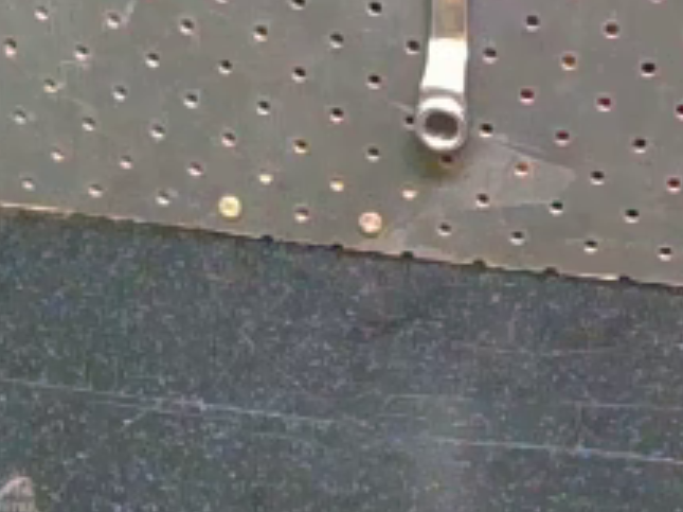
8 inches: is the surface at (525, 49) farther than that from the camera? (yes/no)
yes

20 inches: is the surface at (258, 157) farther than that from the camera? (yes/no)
no

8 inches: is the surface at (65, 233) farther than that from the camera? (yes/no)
yes

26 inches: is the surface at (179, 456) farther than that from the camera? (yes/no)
no

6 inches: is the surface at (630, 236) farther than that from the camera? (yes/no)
yes

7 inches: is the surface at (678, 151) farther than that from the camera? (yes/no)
yes

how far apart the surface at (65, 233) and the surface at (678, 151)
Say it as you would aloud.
nine inches

